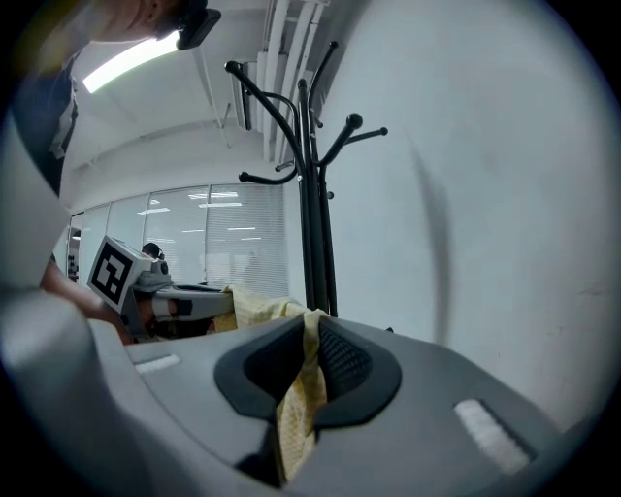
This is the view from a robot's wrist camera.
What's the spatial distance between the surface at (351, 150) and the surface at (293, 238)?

About 1.33 metres.

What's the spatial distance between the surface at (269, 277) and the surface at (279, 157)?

About 1.75 metres.

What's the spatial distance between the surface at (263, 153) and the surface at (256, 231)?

About 1.26 metres.

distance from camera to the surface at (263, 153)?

About 2.04 metres.

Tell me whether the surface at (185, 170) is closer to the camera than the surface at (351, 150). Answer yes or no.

No.

